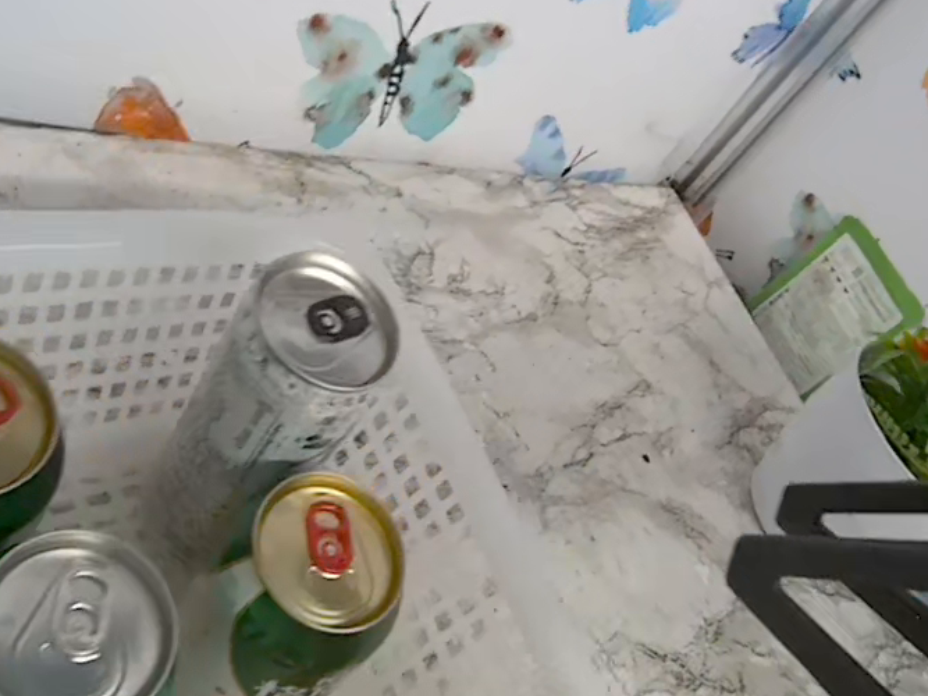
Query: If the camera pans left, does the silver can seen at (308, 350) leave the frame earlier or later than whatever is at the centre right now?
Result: Later
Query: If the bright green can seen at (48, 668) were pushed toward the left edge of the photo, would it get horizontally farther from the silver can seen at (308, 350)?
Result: Yes
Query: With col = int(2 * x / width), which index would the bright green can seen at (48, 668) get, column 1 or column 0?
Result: Column 0
